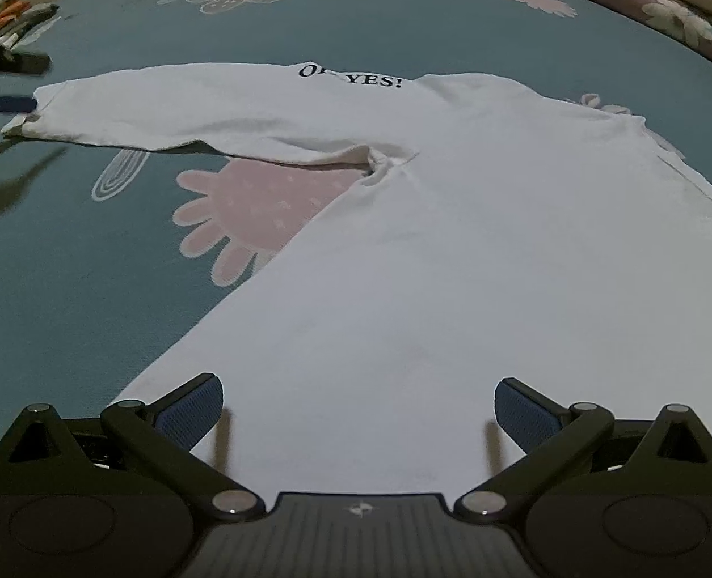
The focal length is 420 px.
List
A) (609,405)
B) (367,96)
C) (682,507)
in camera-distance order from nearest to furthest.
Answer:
(682,507) → (609,405) → (367,96)

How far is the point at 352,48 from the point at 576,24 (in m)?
0.38

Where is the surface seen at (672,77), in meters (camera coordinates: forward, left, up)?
(0.398, -0.431, 0.288)

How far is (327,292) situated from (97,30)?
1.954 ft

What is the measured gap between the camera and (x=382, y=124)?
275mm

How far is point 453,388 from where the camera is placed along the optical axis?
6.70 inches

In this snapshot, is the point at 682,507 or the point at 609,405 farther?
the point at 609,405

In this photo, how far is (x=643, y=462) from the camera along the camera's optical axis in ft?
0.19

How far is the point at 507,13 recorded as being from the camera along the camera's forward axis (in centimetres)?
45.2

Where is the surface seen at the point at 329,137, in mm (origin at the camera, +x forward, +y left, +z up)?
(261, 18, 98)

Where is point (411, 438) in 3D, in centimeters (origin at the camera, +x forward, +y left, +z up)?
(15.8, -2.2, -5.9)

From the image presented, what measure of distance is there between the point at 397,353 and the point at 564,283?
97 mm

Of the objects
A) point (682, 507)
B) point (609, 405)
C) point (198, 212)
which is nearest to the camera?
point (682, 507)

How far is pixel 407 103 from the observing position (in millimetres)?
294

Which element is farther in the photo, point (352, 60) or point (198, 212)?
point (352, 60)

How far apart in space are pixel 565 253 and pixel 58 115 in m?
0.43

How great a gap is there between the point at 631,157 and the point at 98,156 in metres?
0.41

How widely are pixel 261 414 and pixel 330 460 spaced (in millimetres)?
34

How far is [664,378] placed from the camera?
0.17 metres

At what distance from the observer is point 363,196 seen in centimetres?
22.9

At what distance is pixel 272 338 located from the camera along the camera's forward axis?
18.2cm

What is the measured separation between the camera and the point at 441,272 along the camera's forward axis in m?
0.20
